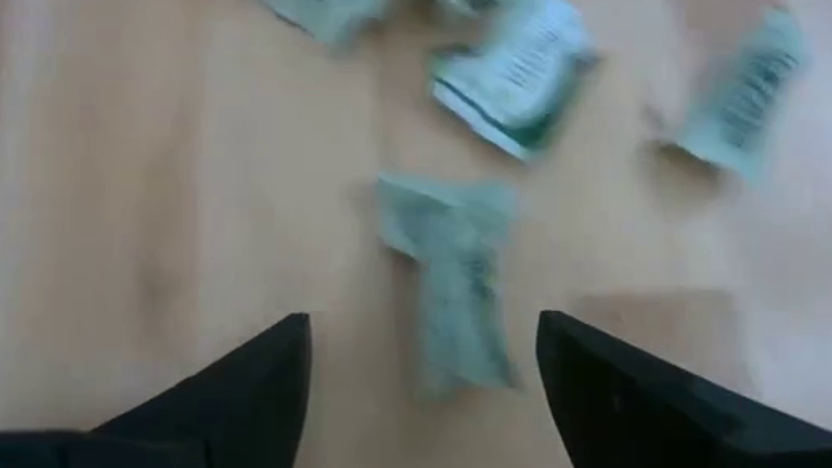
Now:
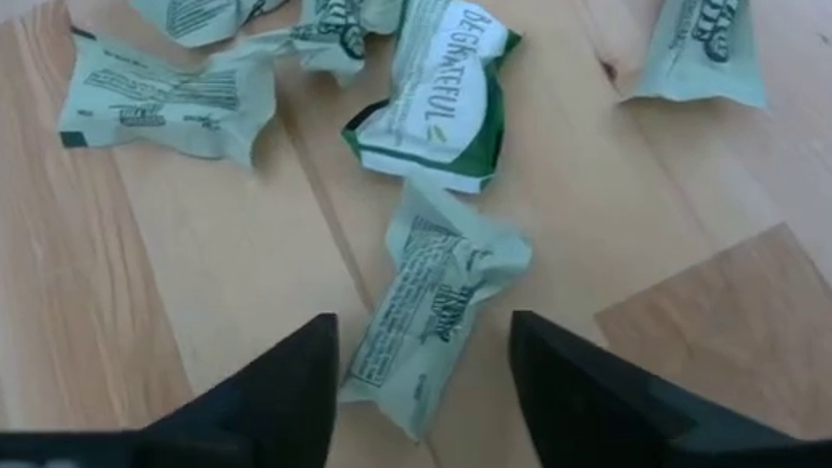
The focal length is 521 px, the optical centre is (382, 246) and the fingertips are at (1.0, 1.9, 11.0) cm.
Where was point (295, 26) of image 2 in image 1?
out of view
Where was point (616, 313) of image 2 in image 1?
[581, 307]
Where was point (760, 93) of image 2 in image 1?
[755, 182]
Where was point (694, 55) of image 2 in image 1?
[719, 132]
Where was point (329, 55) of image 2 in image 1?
out of view
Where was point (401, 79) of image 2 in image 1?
[494, 38]
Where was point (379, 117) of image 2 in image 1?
[462, 61]
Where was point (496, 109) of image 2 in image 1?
[561, 100]
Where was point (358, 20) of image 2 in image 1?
out of view
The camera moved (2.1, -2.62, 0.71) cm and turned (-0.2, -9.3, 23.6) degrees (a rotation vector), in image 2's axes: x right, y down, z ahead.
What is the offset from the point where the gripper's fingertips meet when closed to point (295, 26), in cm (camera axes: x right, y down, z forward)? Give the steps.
In image 1: out of view, so can't triangulate
Estimated depth ≈ 12.9 cm
Right of the camera = (x − centre x) × depth / focal length = (295 − 382) × 12.9 / 521 = -2.2 cm
Down from the camera = (y − centre y) × depth / focal length = (26 − 246) × 12.9 / 521 = -5.4 cm
Offset = (right, down, depth) − fingertips = (-2.2, -5.4, 12.9) − (1.0, 1.9, 11.0) = (-3.2, -7.3, 1.9) cm
Between the fingers? no
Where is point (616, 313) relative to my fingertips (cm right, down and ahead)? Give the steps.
In image 1: (581, 307)
Lens distortion: small
Without the rotation = (581, 307) rotated by (0.2, 9.3, -23.6) degrees = (691, 200)
Disparity in y = 200 − 313 = -113 px
Pixels from centre = 200 − 246 = -46 px
Depth = (focal length × move down − pixels from centre × move ahead) / disparity = (521 × (-2.62) − (-46) × 0.71) / (-113) = (-1365.02 − (-32.66)) / (-113) = -1332.36 / (-113) = 11.8 cm
Right of the camera = (x − centre x) × depth / focal length = (616 − 382) × 11.8 / 521 = 5.3 cm
Down from the camera = (y − centre y) × depth / focal length = (313 − 246) × 11.8 / 521 = 1.5 cm
Offset = (right, down, depth) − fingertips = (5.3, 1.5, 11.8) − (1.0, 1.9, 11.0) = (4.3, -0.4, 0.8) cm
Between the fingers? maybe
